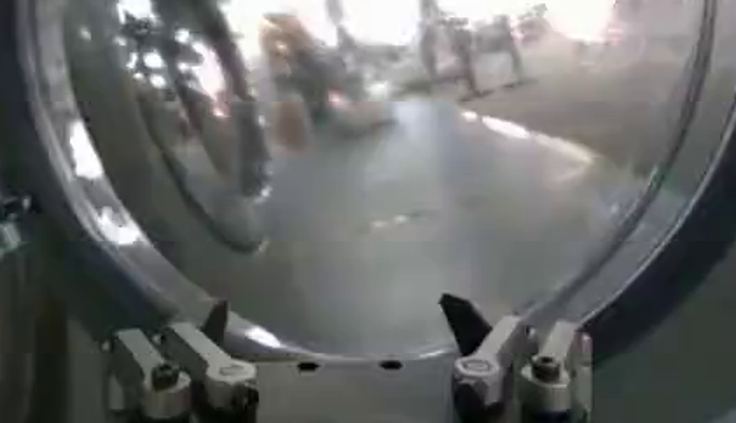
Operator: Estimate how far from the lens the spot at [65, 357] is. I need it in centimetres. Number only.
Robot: 43.9
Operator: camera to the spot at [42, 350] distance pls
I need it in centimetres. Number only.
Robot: 42.3
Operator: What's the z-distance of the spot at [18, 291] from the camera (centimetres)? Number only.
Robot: 40.9
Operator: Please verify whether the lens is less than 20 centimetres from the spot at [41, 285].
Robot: no
